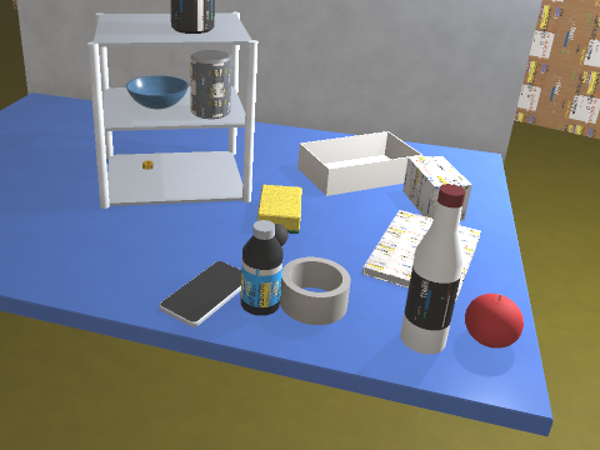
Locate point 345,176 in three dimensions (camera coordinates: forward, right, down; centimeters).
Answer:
(125.1, 8.6, -9.4)

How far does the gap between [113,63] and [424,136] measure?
78.0 cm

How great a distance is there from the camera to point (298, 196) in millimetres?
1171

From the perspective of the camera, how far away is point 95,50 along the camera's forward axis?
3.276 ft

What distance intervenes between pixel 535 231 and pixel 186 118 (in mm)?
1790

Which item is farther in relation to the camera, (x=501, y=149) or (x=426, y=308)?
(x=501, y=149)

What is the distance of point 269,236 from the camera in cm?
87.9

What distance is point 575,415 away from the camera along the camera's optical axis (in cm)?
175.8

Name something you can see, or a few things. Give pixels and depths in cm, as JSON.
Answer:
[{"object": "phone", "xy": [204, 294], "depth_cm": 94.5}, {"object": "bin", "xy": [354, 155], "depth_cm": 139.6}, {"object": "bottle", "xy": [261, 270], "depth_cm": 88.8}, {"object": "can", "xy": [210, 84], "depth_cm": 110.5}]

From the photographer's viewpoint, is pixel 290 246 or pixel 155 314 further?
pixel 290 246

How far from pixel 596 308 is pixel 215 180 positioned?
1455 mm

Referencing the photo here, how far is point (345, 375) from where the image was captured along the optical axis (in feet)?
2.784

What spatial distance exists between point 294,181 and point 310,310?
0.438m

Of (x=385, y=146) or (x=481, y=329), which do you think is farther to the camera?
(x=385, y=146)

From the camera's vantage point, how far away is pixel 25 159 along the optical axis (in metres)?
1.296

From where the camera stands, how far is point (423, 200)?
1.206 metres

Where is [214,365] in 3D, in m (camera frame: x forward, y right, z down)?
(1.778, -0.236, 0.383)

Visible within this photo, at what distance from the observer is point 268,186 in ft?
3.922
